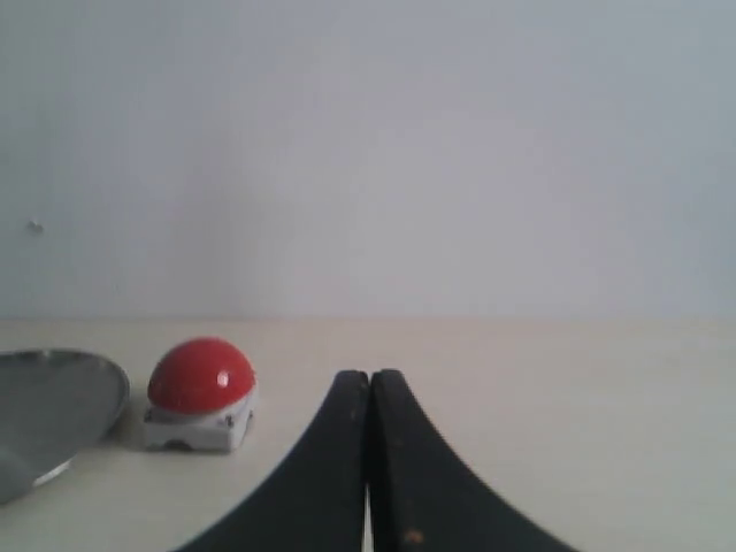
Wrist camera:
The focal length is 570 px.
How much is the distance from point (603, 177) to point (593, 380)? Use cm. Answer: Close to 21.9 centimeters.
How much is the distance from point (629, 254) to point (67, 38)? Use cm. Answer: Close to 66.2 centimeters.
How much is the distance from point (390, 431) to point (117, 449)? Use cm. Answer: Close to 47.4 centimeters.
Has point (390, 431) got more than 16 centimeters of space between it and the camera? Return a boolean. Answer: false
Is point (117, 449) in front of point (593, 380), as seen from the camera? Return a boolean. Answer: true
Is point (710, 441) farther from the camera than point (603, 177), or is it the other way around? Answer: My answer is point (603, 177).
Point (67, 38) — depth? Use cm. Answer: The depth is 60.4 centimeters.
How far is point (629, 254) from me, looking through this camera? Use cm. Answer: Roughly 65.8 centimeters from the viewpoint.
